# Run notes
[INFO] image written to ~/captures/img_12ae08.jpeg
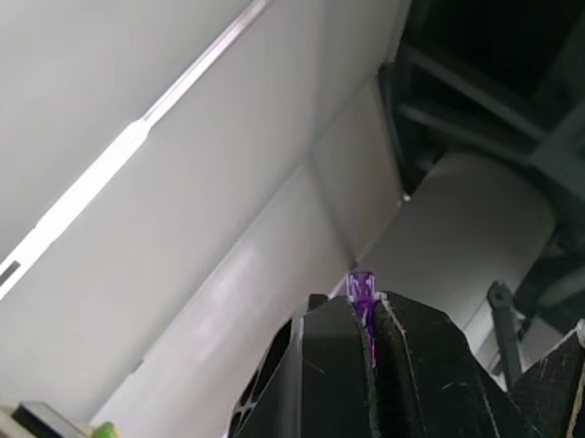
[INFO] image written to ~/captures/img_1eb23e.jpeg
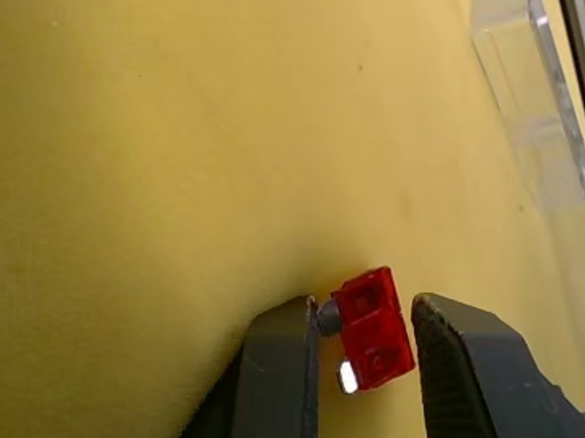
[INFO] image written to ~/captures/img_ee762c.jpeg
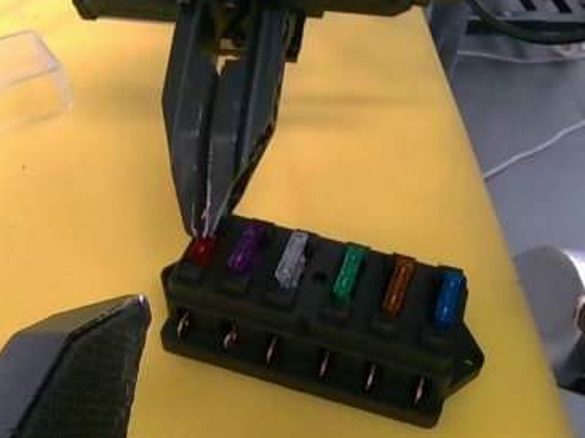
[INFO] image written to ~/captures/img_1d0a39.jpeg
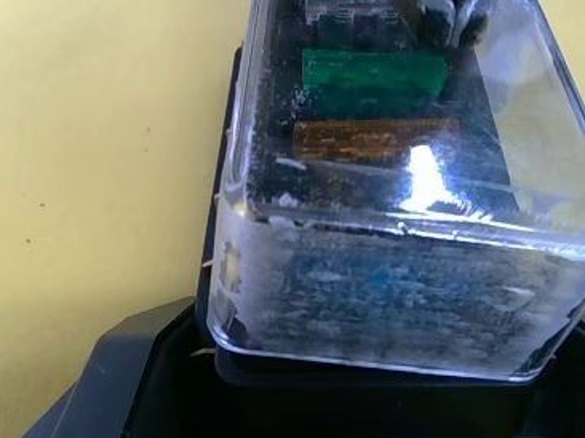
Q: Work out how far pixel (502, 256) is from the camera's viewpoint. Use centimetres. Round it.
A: 6
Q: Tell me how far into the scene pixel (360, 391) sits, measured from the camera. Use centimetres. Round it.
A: 7
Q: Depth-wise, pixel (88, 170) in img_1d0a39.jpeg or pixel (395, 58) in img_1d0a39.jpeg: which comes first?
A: pixel (395, 58) in img_1d0a39.jpeg
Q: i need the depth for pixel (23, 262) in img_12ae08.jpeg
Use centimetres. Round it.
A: 140
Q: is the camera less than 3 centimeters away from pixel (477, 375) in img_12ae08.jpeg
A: no
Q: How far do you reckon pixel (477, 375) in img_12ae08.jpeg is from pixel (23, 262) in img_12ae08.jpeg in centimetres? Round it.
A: 147
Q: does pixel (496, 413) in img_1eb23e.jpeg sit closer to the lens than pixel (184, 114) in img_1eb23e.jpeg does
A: yes
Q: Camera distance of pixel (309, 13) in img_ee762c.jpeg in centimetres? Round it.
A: 21
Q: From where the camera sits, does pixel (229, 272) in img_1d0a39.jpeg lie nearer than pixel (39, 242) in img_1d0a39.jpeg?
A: yes
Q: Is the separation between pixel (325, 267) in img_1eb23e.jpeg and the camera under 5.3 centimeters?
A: no
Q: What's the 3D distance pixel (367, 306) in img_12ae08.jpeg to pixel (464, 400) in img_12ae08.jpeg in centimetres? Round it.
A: 3
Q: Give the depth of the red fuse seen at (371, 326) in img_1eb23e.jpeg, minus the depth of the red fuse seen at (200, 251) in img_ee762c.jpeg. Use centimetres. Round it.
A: -10
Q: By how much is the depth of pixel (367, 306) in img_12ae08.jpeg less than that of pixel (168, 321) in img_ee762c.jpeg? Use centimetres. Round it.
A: 11
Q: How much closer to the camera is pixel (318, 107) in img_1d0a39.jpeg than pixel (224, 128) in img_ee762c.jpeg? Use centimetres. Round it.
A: 12
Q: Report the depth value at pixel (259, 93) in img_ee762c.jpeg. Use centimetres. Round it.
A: 19
